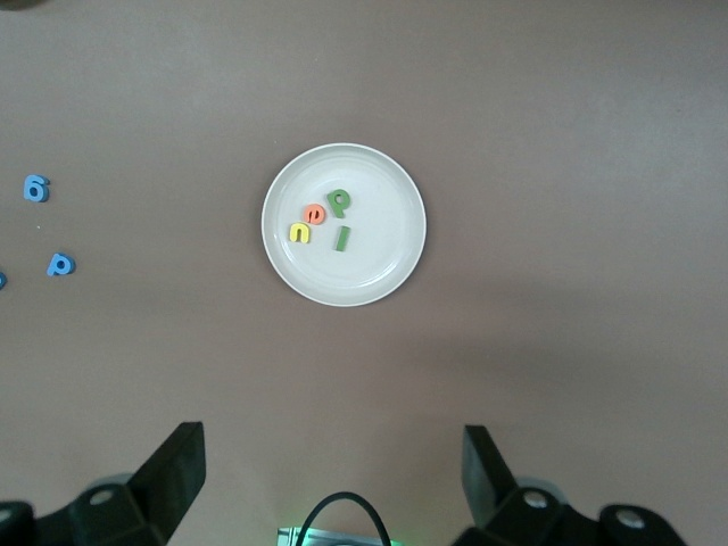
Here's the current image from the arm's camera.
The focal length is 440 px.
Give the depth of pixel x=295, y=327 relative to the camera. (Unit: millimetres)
586 millimetres from the camera.

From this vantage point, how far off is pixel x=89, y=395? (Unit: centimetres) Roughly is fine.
Depth: 62 centimetres.

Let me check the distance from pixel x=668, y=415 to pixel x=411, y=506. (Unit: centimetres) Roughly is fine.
Somewhere around 38 centimetres.

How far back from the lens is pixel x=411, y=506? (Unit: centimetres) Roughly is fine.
Maybe 65 centimetres.

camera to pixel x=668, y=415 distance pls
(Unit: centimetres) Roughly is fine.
The depth is 60 centimetres.

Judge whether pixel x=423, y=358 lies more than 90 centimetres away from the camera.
no

